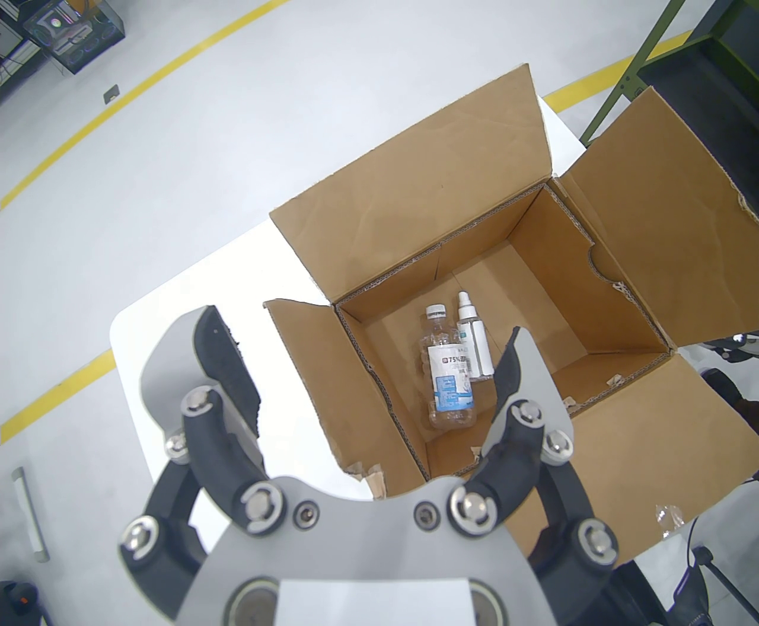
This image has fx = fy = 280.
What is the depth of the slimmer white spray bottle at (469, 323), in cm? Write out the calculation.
Physical span ≈ 13.9 cm
Edge pixels: (462, 291), (483, 379)
Apparent span = √((483 − 462)² + (379 − 291)²) = 90 px
Depth = focal length × physical span ÷ apparent span = 280 × 13.9 ÷ 90 = 43.2 cm
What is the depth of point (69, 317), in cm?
135.1
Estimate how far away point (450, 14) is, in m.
1.313
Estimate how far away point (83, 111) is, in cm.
160.5
